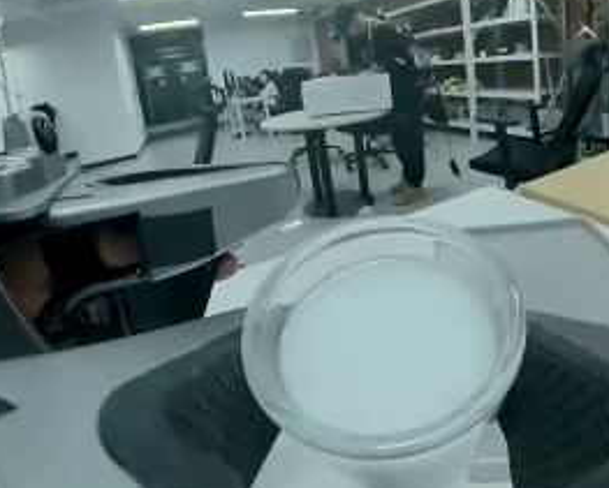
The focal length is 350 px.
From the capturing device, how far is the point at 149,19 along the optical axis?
17.963 feet

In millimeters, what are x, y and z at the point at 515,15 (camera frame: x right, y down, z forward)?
(2078, -2260, 2556)

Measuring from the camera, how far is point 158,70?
6.222 m

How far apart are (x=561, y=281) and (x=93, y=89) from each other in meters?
7.239

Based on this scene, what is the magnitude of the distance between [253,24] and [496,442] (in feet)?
21.393

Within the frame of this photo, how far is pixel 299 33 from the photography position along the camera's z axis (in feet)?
17.683

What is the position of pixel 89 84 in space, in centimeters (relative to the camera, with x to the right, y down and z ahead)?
(-397.9, -253.7, 559.8)

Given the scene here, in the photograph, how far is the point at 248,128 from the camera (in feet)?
20.794

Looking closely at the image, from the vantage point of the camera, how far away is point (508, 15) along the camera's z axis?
268.1 cm

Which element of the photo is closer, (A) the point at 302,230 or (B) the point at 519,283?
(B) the point at 519,283

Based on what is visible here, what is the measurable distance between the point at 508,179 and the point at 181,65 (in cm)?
644.0

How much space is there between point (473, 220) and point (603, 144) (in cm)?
321.5

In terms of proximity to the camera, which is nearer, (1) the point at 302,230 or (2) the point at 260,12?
(1) the point at 302,230

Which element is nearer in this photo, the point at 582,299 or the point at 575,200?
the point at 582,299

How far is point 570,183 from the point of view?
0.646 meters

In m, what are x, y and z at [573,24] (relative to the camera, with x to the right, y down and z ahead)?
(2.740, -2.177, 2.400)

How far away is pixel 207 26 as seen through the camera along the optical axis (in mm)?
5435

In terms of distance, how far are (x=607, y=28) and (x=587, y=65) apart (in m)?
2.152

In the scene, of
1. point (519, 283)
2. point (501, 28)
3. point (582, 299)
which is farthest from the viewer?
point (501, 28)

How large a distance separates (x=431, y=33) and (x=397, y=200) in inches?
110.80

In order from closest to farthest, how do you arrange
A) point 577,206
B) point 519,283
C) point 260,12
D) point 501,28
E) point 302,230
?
point 519,283 < point 577,206 < point 302,230 < point 501,28 < point 260,12

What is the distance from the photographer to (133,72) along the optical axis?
629.4 cm

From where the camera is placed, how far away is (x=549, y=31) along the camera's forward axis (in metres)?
2.613
